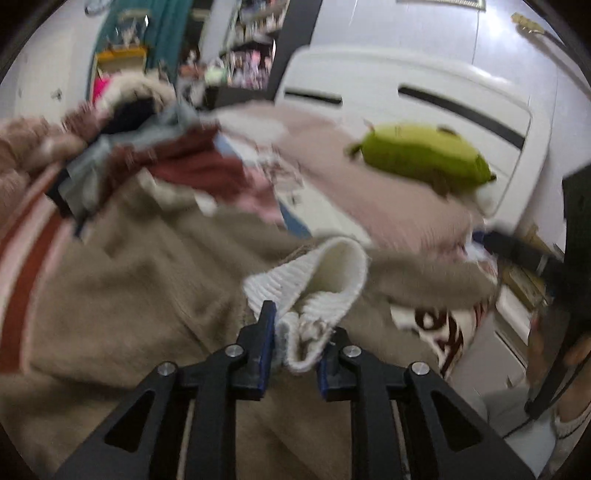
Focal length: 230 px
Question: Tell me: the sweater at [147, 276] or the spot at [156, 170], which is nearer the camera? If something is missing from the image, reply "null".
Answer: sweater at [147, 276]

